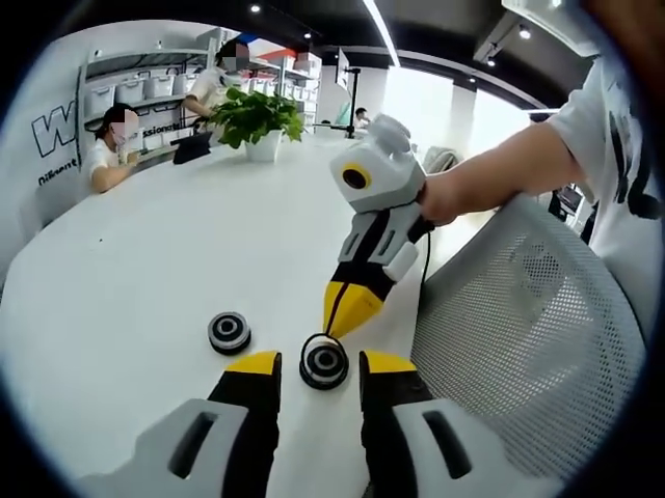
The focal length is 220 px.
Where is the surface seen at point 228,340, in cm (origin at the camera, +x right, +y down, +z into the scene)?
(-9.2, 7.9, 17.3)

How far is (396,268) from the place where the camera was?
0.17 metres

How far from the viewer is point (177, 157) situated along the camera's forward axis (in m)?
0.74

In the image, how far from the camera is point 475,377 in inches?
5.60

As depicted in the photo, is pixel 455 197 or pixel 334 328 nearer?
pixel 334 328

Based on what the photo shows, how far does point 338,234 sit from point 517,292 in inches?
11.27

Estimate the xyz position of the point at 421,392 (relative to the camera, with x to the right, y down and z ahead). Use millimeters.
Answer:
(36, 55, 68)

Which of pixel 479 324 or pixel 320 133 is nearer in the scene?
pixel 479 324

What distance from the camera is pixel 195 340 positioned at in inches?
7.18

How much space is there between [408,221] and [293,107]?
29.88 inches

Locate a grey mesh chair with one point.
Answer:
(520, 332)

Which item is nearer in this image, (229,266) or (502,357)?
(502,357)

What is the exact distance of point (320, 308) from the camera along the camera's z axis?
24.2 cm

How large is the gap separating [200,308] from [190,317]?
0.02 metres

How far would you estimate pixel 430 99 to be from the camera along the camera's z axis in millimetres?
3433

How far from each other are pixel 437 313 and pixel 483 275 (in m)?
0.07

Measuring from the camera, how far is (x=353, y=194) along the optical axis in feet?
0.66

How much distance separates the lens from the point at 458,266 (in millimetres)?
250
